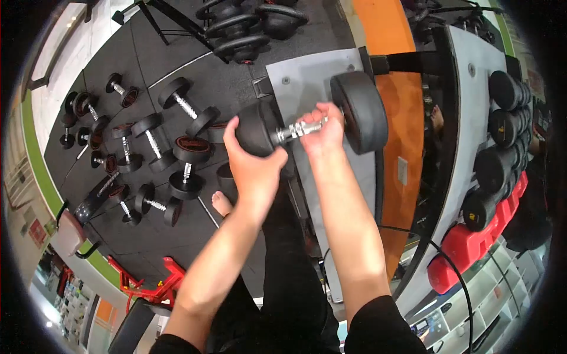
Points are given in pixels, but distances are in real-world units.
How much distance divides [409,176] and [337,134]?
1.781 feet

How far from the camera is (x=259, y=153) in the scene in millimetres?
299

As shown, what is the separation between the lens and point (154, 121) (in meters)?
0.720

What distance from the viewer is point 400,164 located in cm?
65.8

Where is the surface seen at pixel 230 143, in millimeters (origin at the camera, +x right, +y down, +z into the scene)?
(-84, -58, 289)

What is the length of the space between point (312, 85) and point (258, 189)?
11.13 inches

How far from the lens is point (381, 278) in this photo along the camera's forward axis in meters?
0.220

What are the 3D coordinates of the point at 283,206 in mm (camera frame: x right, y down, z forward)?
(6, 83, 542)

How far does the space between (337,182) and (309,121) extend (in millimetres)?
139

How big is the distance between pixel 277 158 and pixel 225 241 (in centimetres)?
15.3

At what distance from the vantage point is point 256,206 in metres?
0.263

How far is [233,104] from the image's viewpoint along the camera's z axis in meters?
0.730

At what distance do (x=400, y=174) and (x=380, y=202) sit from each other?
0.246 metres

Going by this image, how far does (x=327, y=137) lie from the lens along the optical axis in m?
0.306

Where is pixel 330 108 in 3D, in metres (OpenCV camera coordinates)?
(0.093, -0.133, 0.319)

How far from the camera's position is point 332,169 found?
0.955 ft

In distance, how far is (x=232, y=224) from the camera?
25.0cm

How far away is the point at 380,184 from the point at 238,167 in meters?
0.450
